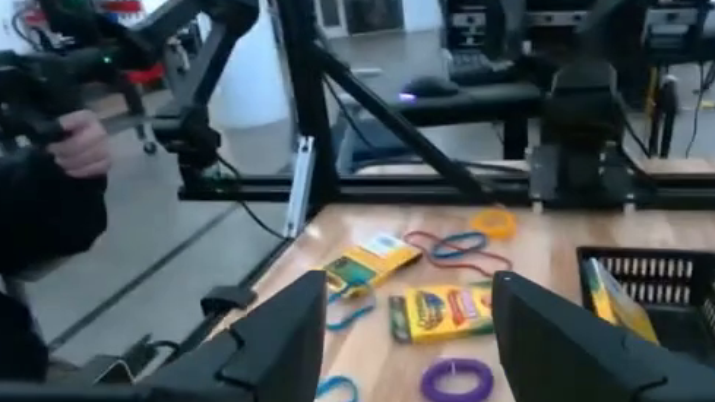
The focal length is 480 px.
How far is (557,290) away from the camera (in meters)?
0.460

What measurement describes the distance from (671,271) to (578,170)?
216 mm

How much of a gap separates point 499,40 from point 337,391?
12.06 inches

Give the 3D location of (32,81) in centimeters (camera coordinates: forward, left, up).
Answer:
(49.4, 33.6, 12.4)

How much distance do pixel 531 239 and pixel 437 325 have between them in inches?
7.80

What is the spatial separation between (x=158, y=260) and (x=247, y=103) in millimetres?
2064

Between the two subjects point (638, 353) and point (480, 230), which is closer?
point (638, 353)

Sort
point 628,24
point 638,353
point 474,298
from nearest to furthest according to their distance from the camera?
point 638,353 < point 628,24 < point 474,298

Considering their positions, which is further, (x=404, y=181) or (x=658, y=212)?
(x=404, y=181)

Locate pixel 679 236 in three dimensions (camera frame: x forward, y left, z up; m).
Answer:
(0.516, -0.356, -0.039)

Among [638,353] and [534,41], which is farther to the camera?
[534,41]

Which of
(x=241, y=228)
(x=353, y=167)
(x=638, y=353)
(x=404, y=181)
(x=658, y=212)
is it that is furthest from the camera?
(x=241, y=228)

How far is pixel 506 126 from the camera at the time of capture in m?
1.008

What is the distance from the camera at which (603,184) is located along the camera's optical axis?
1.949 ft

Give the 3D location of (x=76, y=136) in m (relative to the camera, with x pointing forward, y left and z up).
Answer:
(0.529, 0.312, 0.071)

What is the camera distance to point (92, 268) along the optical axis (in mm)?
2404

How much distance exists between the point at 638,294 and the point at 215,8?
0.735 m

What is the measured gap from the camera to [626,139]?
71.9cm

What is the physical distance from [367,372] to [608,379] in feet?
1.171

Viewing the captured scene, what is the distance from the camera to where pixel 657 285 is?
1.348 feet

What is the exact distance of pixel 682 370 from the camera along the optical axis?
6.1 centimetres

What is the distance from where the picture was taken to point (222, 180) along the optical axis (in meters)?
0.818

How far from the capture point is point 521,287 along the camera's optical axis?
92 millimetres
